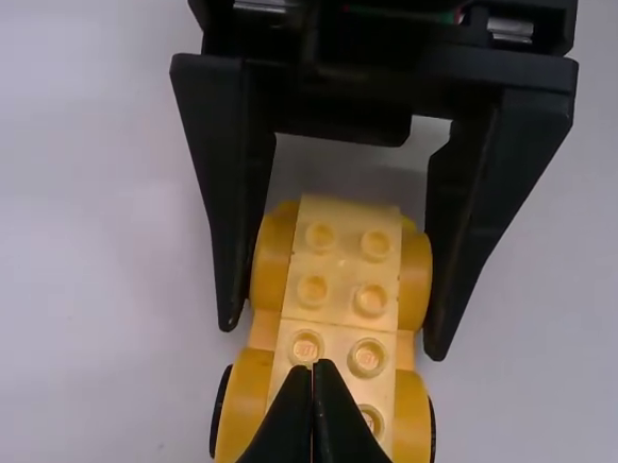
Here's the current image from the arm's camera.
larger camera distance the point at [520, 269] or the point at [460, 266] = The point at [520, 269]
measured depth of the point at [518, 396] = 13.9cm
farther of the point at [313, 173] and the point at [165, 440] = The point at [313, 173]
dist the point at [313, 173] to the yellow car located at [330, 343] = 8.4cm
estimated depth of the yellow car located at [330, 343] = 10.8cm
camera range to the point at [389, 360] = 10.7cm
